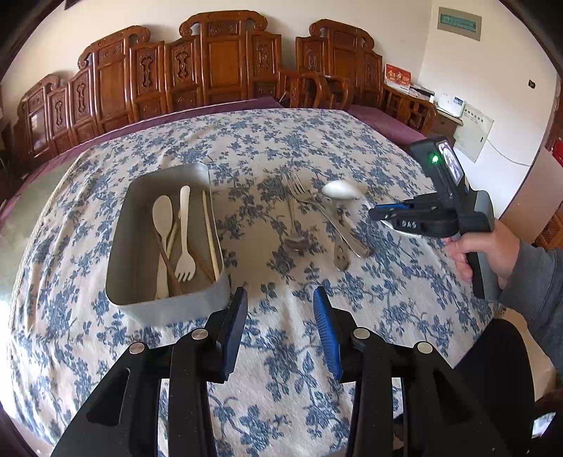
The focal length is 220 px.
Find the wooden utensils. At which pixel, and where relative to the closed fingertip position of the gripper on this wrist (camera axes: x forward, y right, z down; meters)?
(184, 231), offset (0.118, -0.119, -0.045)

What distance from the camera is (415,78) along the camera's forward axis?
1.256 m

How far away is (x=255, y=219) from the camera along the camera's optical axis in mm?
293

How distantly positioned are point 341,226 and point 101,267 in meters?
0.341

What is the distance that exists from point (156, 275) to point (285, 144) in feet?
1.242

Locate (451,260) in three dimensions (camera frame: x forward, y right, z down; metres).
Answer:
(0.268, 0.275, 0.035)

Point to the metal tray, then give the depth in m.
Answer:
(131, 224), 0.237 m

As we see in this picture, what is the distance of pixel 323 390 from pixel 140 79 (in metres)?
1.507

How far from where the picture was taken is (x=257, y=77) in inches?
40.53

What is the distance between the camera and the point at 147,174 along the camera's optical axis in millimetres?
265

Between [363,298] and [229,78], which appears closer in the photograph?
[363,298]

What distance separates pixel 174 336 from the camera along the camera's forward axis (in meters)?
0.181

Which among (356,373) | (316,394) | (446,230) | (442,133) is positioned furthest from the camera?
(442,133)

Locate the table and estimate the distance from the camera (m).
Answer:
(268, 148), 0.435 m

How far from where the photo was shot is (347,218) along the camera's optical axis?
1.010 ft

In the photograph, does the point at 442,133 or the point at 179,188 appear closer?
the point at 179,188

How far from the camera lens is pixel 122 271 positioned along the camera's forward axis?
0.188 m

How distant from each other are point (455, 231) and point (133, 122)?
1.486 meters

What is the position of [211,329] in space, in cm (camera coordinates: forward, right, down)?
(8.4, -3.0, 3.9)

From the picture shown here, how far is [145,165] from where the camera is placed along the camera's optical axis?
15.03 inches
